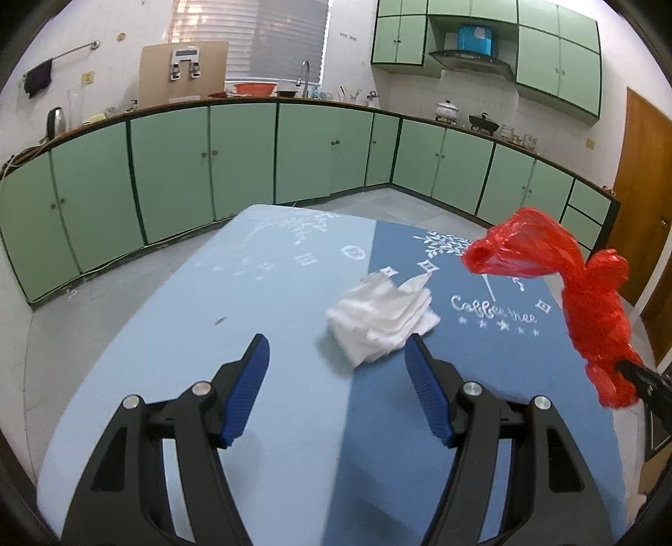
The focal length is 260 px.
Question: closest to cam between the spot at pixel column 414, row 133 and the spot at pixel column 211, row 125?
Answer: the spot at pixel column 211, row 125

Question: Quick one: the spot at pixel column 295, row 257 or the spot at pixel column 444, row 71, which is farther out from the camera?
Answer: the spot at pixel column 444, row 71

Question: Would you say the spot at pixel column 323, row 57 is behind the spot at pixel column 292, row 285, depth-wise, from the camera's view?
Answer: yes

